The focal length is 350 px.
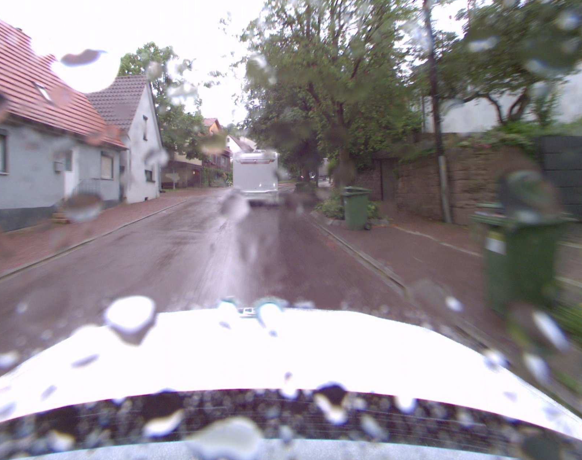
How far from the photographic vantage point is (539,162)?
995 centimetres

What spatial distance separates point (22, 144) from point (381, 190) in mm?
17918

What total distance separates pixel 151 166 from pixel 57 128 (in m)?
10.6

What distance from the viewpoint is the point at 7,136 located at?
8.34m

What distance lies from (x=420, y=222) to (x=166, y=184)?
31.5 meters

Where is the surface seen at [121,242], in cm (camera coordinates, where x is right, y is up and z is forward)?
(-406, -29, 808)

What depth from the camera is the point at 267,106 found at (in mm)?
19781

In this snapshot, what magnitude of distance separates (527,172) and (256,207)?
406 inches

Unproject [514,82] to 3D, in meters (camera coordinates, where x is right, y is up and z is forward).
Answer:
(6.42, 4.26, 10.63)

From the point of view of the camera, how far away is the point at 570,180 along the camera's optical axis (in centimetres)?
1003

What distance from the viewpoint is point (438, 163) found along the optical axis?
410 inches

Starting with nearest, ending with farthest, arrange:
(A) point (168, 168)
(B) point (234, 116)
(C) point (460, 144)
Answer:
(C) point (460, 144)
(B) point (234, 116)
(A) point (168, 168)

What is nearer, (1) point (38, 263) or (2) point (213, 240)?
(1) point (38, 263)

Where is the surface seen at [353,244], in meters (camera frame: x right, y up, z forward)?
(1.24, -0.26, 7.77)

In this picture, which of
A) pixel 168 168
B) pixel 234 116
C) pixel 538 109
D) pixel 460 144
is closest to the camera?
pixel 460 144

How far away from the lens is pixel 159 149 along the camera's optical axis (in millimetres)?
21562

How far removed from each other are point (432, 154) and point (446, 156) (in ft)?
2.87

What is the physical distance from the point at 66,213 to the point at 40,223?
2.82ft

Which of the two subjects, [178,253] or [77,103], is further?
[77,103]

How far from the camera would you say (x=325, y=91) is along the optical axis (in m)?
11.8

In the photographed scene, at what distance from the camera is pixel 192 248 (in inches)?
292

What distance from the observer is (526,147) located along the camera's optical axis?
1017cm

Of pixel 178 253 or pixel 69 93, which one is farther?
pixel 69 93
